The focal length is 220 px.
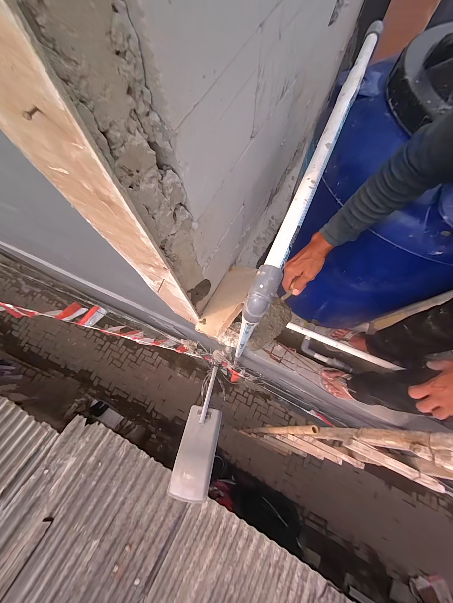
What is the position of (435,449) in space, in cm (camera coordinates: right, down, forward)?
(65.6, 46.7, 68.8)

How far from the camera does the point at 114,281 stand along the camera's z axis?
82.31 inches

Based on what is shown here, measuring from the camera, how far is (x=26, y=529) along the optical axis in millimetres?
1351

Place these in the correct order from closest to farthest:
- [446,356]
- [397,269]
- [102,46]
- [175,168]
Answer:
1. [102,46]
2. [175,168]
3. [397,269]
4. [446,356]

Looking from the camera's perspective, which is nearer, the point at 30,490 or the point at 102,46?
the point at 102,46

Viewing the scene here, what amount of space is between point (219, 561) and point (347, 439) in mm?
1109

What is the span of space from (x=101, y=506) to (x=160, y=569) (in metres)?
0.51

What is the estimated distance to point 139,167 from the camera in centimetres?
29.8

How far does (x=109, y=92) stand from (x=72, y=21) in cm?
4.8

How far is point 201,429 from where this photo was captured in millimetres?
874

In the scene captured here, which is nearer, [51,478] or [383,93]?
[383,93]

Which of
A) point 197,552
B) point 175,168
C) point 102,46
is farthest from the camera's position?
point 197,552

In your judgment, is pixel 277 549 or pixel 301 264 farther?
pixel 277 549

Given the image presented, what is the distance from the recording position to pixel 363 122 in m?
0.48

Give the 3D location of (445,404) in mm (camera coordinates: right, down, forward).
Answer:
(438, 206, 438)

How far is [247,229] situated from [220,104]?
0.61 metres

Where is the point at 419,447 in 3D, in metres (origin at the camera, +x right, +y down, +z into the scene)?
(0.639, 0.484, 0.723)

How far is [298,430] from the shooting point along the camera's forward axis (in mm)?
1534

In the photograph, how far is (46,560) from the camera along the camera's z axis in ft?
4.26

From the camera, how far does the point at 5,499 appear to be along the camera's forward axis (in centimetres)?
140.2

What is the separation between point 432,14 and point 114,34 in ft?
4.50

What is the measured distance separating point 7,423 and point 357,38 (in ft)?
10.20

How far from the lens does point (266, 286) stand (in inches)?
10.78
